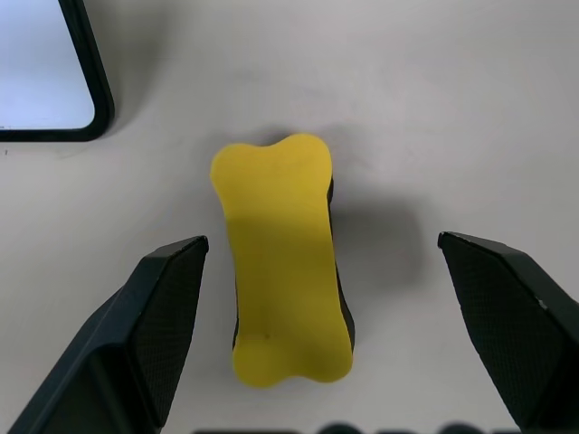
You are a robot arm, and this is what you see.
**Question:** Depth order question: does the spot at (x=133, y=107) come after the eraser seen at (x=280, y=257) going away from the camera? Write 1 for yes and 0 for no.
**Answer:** 1

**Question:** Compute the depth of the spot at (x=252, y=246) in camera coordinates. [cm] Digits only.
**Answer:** 10.3

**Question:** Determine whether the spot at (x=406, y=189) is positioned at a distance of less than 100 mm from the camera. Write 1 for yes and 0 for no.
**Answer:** 0

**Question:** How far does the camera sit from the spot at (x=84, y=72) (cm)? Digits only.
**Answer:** 10.8

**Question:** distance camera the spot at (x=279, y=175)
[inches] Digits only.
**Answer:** 4.0

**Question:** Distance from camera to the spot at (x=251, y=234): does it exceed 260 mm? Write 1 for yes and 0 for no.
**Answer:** 0

